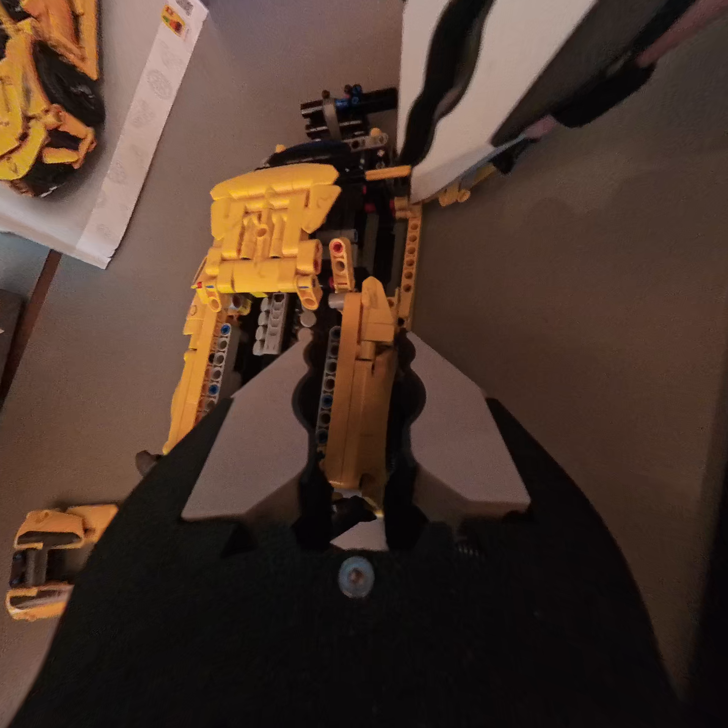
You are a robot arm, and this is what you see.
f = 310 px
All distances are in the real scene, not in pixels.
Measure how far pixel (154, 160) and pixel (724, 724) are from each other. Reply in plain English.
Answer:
Just about 484mm.
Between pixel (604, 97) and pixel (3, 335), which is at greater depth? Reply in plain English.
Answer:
That's pixel (3, 335).
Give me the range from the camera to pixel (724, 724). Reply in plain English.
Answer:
Around 112mm.
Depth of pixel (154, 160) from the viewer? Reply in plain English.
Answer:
It's about 280mm away.
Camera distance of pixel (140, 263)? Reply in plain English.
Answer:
I'd say 262mm.
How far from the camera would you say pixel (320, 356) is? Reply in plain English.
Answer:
Roughly 147mm from the viewpoint.
